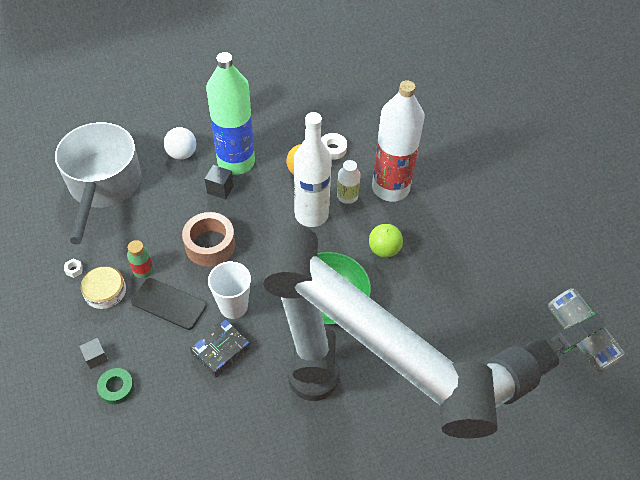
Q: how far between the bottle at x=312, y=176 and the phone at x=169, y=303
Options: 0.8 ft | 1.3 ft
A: 1.3 ft
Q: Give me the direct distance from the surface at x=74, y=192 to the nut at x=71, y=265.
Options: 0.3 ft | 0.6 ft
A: 0.6 ft
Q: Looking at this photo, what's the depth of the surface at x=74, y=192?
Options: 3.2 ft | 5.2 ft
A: 5.2 ft
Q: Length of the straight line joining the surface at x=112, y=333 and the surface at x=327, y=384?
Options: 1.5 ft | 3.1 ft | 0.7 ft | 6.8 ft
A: 1.5 ft
